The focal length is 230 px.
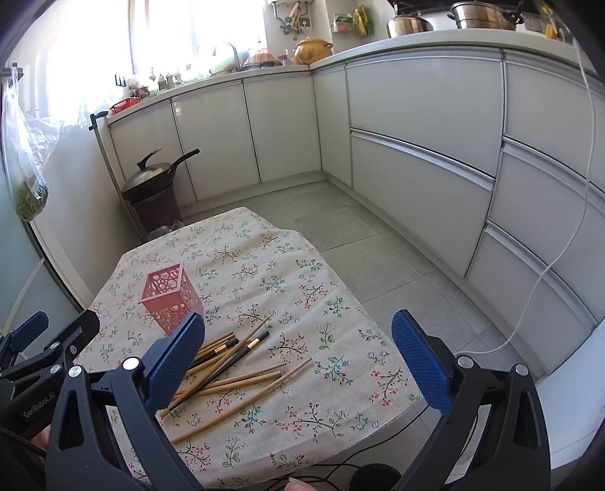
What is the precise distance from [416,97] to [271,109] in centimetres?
86.7

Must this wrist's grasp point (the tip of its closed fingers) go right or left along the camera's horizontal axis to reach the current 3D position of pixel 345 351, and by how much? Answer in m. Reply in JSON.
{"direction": "right", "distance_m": 0.066}

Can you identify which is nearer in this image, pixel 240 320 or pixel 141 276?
pixel 240 320

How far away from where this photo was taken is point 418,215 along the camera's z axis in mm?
737

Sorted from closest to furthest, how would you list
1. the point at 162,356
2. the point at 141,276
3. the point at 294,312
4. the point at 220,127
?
the point at 162,356 → the point at 294,312 → the point at 141,276 → the point at 220,127

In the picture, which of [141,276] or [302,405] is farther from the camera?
[141,276]

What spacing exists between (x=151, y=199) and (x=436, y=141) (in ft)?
3.864

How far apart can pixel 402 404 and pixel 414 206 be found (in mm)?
685

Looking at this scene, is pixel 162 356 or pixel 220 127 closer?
pixel 162 356

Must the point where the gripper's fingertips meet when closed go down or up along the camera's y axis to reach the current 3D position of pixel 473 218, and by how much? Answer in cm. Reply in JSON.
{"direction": "up", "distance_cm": 12.3}

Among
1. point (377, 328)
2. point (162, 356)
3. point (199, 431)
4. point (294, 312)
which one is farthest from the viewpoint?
point (294, 312)

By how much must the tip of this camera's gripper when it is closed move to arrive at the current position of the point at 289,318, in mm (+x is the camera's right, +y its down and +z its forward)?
(-17, 75, 237)

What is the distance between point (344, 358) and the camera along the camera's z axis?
0.971ft

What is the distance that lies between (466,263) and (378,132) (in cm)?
57.5

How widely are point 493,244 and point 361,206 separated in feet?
2.608

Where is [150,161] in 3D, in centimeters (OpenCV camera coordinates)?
(-82.1, -48.9, 103.0)

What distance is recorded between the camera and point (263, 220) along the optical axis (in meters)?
0.651

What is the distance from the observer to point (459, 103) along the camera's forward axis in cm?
39.5

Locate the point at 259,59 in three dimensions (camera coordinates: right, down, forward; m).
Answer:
(-0.242, -1.186, 1.075)

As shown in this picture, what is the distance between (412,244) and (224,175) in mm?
1075

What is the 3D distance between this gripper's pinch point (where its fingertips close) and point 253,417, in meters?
0.217

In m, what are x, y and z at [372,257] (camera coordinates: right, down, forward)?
(0.281, 0.029, 0.863)

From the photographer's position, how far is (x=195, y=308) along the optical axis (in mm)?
360

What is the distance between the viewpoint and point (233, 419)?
0.235 metres

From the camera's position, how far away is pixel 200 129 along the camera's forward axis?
3.535ft

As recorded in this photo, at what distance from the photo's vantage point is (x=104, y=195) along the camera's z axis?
81.1 cm

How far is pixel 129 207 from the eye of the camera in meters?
0.970
